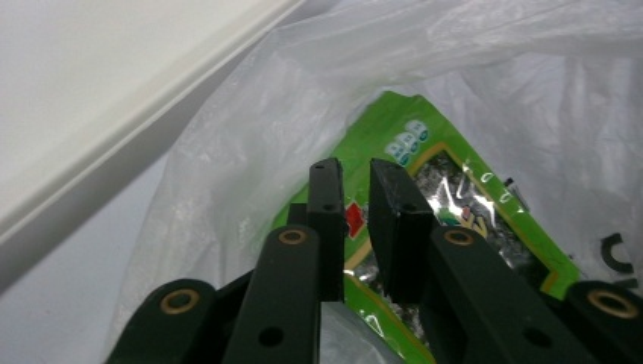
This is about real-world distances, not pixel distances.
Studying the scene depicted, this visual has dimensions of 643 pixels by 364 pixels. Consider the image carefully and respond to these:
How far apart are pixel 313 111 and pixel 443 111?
8.8cm

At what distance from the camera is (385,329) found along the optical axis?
124mm

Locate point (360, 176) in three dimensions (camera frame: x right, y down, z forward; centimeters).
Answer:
(1.5, -0.2, 13.0)

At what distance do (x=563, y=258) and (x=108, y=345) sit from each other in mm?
212

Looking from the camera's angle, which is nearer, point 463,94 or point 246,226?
point 246,226

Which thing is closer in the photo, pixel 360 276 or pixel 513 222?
pixel 360 276

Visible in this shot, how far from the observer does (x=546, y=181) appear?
0.695ft

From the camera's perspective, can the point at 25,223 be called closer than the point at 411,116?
Yes

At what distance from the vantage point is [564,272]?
0.565 ft

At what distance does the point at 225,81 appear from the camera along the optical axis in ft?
0.47

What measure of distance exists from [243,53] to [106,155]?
0.248ft

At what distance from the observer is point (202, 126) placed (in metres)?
0.13

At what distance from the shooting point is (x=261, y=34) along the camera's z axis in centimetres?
15.9

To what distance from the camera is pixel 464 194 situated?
162 mm

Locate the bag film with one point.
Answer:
(258, 152)

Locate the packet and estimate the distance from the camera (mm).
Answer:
[463, 205], 161 mm

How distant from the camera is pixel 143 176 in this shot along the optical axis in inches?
5.11

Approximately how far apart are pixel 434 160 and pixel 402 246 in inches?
3.61

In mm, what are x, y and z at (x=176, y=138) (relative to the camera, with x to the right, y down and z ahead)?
(-61, -18, 138)
